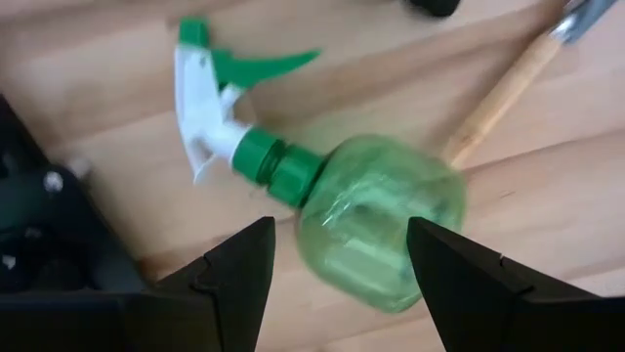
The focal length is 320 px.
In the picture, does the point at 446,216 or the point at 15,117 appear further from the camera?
the point at 15,117

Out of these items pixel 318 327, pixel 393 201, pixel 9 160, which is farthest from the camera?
pixel 318 327

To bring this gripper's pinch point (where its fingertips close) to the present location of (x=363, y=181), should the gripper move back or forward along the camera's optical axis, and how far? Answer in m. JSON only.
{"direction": "forward", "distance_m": 0.042}

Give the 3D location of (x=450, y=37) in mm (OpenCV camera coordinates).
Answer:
(80, -83, 185)

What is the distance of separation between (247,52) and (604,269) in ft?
1.158

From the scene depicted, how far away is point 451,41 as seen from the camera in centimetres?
18.6

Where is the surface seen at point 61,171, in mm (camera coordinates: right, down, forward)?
(-143, -4, 176)

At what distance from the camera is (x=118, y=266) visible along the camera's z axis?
205mm

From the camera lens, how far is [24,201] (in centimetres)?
17.7

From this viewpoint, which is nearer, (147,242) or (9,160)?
(9,160)

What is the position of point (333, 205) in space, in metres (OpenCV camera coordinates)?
(0.009, 0.013, 0.152)

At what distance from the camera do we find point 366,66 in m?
0.188

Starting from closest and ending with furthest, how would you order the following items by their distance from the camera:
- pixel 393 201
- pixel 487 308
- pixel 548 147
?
1. pixel 487 308
2. pixel 393 201
3. pixel 548 147

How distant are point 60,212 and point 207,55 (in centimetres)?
12.7

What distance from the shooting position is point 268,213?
8.87 inches

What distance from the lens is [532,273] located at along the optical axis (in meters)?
0.066

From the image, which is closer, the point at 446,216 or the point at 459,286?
the point at 459,286

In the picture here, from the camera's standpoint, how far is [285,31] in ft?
0.576

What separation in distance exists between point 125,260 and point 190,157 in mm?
84

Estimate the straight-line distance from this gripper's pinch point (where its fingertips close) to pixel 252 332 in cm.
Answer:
4.3

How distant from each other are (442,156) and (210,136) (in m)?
0.140

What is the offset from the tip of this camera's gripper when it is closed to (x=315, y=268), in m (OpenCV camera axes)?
(-0.010, 0.027, 0.054)

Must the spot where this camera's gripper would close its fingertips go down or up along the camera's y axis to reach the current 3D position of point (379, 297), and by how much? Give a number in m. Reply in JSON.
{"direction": "down", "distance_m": 0.040}

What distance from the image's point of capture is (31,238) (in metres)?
0.181

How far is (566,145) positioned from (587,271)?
138 mm

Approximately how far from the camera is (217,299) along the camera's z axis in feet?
0.198

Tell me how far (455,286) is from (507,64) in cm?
17.5
